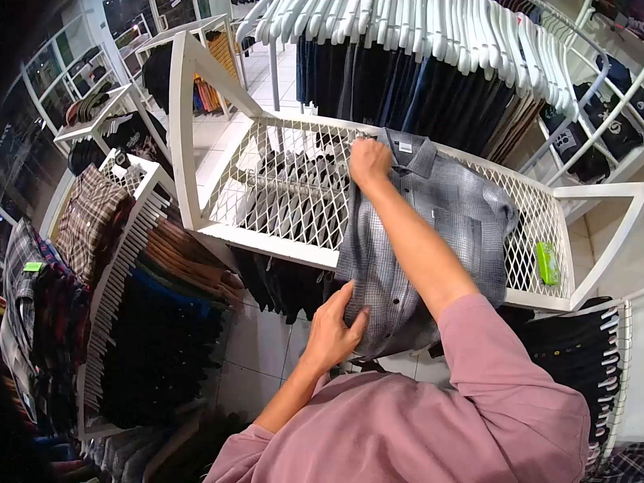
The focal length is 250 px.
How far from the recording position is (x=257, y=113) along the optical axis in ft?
2.023

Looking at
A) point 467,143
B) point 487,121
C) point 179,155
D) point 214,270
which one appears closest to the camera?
point 179,155

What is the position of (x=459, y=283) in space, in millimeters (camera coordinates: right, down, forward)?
(181, 57, 290)

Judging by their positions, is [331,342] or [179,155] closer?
[331,342]

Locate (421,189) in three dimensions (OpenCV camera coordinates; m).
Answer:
(0.211, -0.112, 0.493)

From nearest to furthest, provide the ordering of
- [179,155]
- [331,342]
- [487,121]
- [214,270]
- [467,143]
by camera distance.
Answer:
[331,342], [179,155], [214,270], [487,121], [467,143]

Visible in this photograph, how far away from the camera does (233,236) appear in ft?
1.582

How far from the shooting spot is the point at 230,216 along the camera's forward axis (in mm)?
501

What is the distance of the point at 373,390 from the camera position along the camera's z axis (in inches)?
13.74

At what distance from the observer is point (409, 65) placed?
1007 millimetres

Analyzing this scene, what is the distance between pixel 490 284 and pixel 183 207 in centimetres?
65.5

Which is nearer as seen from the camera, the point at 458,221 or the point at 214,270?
the point at 458,221

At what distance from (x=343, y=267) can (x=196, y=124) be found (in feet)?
8.426

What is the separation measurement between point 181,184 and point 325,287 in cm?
41.0

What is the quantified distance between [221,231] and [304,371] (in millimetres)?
316

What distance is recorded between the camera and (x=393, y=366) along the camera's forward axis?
1.356 metres

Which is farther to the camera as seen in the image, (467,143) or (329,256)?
(467,143)

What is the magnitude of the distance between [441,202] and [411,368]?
122.6cm

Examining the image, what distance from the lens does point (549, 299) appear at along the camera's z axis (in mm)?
394

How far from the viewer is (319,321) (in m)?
0.371

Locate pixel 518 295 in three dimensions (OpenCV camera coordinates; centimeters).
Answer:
(42.1, 12.1, 40.4)

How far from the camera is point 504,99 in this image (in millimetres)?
935

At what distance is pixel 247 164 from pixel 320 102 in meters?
1.061
